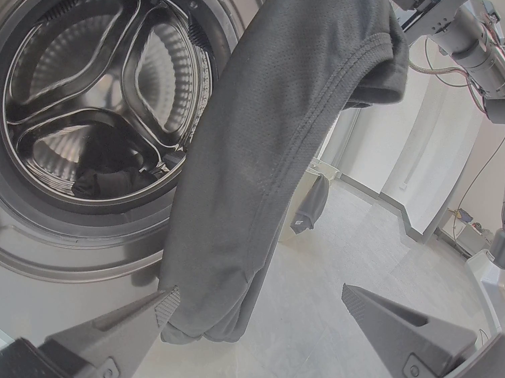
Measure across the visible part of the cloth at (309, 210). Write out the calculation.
Actual size ≈ 24.8 cm
Edges: (296, 234), (327, 179)
Apparent size = sqrt((327 - 296)^2 + (234 - 179)^2) = 63 px
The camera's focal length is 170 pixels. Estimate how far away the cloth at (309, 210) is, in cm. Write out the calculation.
Distance from the camera = focal length * actual size / apparent size = 170 * 24.8 / 63 = 66.9 cm
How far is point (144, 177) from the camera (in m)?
0.337
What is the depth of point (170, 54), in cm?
33.7
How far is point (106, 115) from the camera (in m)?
0.296
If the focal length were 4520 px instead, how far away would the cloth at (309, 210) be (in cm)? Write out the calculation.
Distance from the camera = focal length * actual size / apparent size = 4520 * 24.8 / 63 = 1779.3 cm
